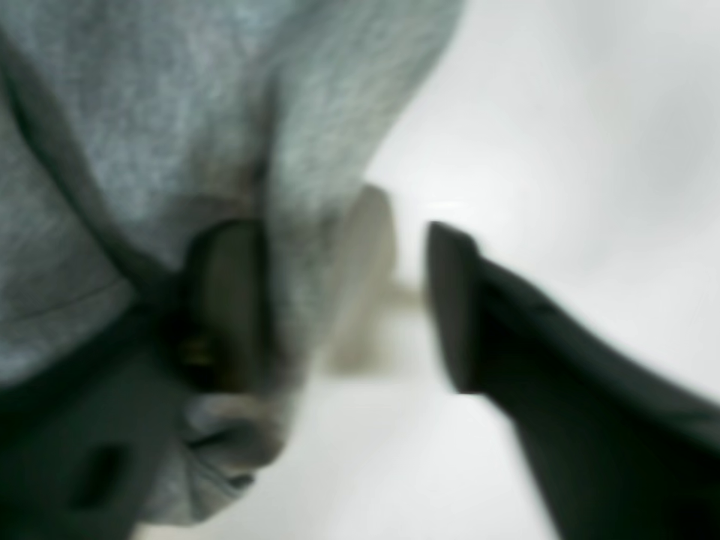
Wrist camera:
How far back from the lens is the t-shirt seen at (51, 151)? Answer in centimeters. 9.1 centimeters
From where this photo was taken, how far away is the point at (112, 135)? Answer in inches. 3.6 inches
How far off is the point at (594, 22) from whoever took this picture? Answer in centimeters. 12.4 centimeters
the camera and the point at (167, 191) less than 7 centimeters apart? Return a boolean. False
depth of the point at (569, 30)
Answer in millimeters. 124 millimeters
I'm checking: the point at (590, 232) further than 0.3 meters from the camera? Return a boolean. False
